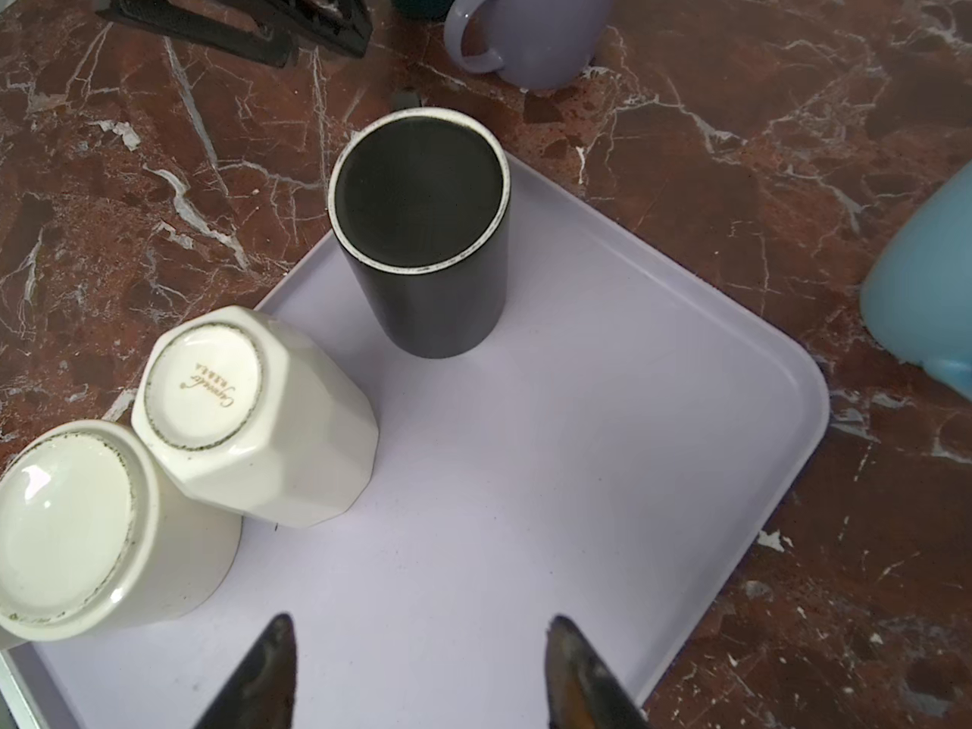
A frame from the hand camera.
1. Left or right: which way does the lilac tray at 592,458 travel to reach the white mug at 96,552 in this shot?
left
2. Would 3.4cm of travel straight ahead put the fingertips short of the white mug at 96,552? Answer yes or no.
yes
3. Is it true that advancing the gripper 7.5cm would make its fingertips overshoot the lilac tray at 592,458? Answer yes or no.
no
